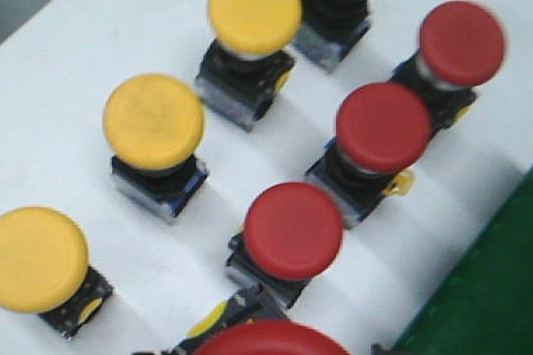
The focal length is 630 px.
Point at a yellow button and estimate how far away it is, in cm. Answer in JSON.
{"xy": [32, 252], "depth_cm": 22.2}
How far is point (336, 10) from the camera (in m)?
0.29
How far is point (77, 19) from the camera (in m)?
0.33
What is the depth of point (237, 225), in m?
0.31
